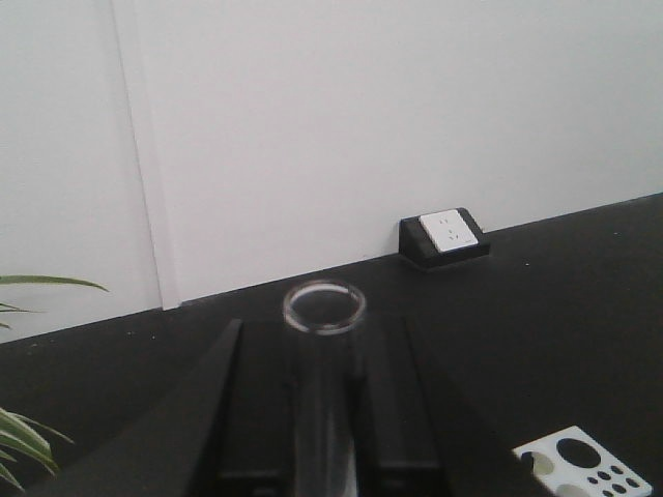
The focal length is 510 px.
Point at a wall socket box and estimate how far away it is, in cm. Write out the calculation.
Position in the image: (445, 237)
Edges: (399, 247), (480, 230)
Span in pixels = sqrt((480 - 399)^2 + (247 - 230)^2) = 83 px
True span ≈ 15.8 cm
Distance from the camera = focal length * true span / span in pixels = 510 * 15.8 / 83 = 97.1 cm
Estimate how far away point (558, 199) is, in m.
1.139
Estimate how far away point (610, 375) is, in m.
0.634
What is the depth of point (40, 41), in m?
0.645
